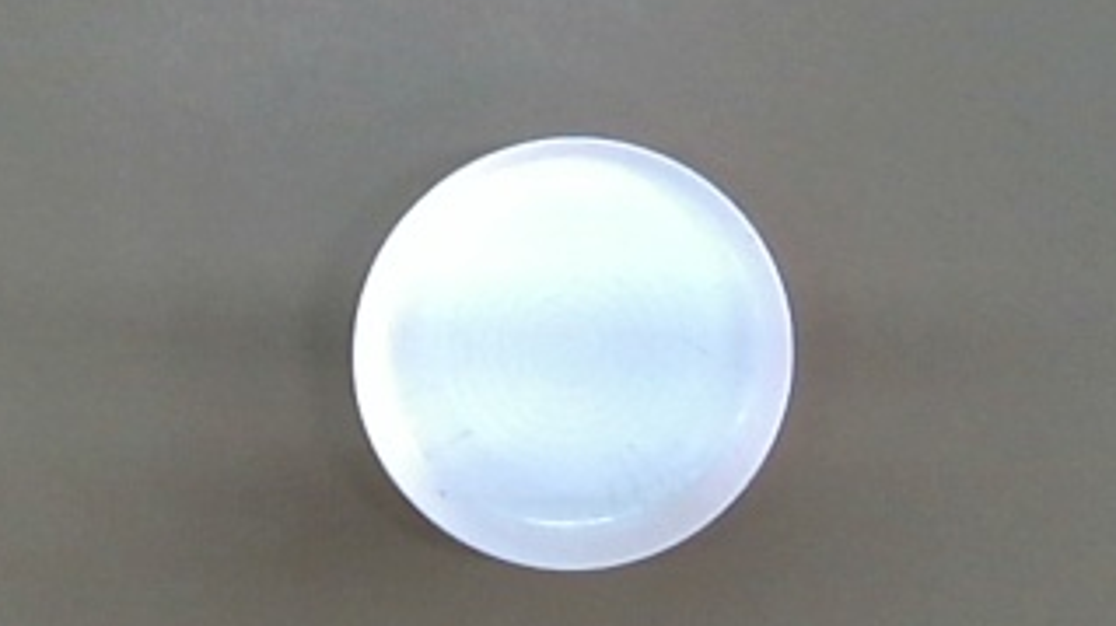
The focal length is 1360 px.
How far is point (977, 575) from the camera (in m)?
0.595
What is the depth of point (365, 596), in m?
0.602
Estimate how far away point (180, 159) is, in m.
0.586
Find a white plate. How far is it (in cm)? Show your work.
Location: (575, 333)
Edge pixels: (355, 353), (792, 353)
Size in pixels = 792 − 355 = 437 px
True size ≈ 18.4 cm
Depth = focal length × true size / size in pixels = 1360 × 18.4 / 437 = 57.3 cm
